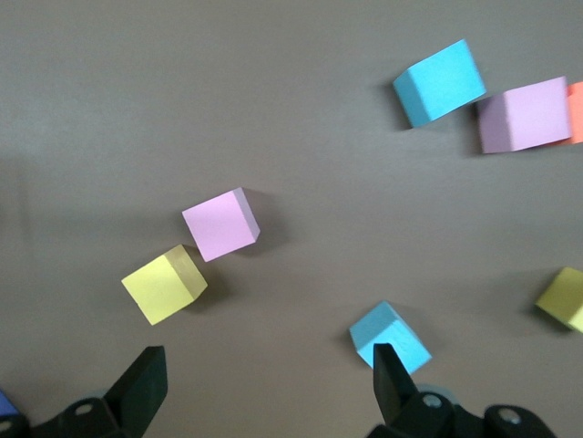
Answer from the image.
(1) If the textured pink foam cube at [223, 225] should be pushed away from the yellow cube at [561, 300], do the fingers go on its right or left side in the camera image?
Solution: right
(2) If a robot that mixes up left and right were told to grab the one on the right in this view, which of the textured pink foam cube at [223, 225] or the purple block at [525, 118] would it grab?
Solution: the textured pink foam cube
